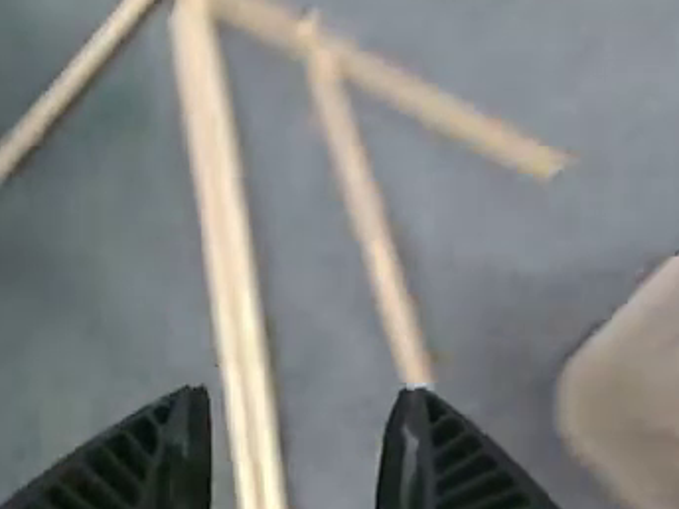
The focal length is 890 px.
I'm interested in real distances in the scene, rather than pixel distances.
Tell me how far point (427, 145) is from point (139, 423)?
16.4 cm

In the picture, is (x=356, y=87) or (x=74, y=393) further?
(x=356, y=87)

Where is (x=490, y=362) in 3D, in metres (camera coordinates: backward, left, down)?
(-0.254, -0.043, 0.030)

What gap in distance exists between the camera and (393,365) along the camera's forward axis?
0.251 meters

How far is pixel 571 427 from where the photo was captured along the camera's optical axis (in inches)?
9.73

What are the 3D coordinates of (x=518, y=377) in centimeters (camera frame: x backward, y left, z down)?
(-25.4, -5.0, 3.5)

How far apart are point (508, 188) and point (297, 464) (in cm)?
10.1

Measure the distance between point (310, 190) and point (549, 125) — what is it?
0.074 m

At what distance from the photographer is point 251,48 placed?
0.264 metres

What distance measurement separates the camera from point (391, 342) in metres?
0.252

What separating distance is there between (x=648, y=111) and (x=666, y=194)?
26 millimetres

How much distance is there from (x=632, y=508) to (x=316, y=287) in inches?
4.16

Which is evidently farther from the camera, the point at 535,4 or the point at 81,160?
the point at 535,4

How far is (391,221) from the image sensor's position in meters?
0.258

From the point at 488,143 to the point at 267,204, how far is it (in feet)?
0.223

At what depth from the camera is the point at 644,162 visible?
0.271m

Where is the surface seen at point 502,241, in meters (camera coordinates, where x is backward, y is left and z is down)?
(-0.261, -0.047, -0.004)

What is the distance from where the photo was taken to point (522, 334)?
0.257 metres

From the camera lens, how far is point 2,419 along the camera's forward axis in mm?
235

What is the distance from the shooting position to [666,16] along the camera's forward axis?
28.1 cm
